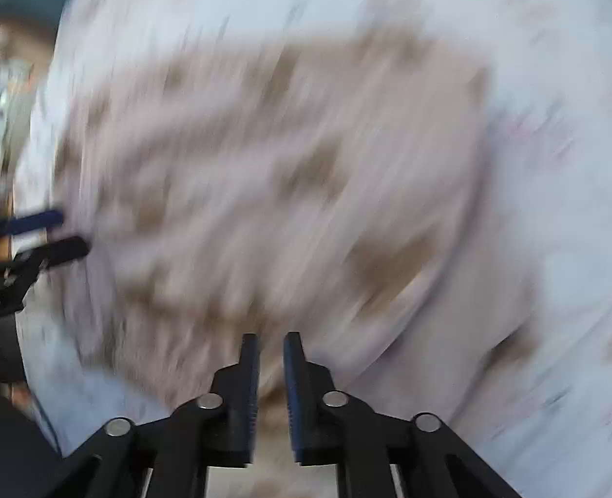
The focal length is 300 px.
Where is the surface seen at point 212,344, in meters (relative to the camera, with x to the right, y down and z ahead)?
(-0.051, 0.052, 0.153)

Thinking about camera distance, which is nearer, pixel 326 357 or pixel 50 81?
pixel 326 357

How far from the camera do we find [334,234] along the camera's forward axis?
0.470 ft

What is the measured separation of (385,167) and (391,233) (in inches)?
1.28

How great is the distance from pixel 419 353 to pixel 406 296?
0.095 ft

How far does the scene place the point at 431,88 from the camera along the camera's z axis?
0.135 m

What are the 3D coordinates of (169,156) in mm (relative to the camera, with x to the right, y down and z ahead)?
(-86, -60, 171)

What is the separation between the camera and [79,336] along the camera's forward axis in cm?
18.6

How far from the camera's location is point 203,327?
0.511 feet

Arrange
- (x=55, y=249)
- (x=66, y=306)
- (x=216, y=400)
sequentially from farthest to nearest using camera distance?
(x=66, y=306), (x=55, y=249), (x=216, y=400)

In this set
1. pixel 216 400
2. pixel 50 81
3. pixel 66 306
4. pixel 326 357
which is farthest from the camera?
pixel 50 81

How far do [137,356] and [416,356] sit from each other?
0.560 feet

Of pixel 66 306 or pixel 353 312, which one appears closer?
pixel 353 312

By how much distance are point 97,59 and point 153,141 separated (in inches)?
7.43

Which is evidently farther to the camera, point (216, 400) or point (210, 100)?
point (210, 100)

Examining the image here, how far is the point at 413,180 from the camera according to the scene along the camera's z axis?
13.5 centimetres

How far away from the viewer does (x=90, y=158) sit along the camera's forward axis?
195mm

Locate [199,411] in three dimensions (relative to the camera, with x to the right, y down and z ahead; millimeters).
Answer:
(-28, 44, 69)

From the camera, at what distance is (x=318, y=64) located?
15.3cm

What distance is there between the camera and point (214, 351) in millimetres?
153

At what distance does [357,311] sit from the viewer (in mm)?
136

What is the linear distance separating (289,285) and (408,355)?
69mm

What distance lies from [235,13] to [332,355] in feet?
0.799
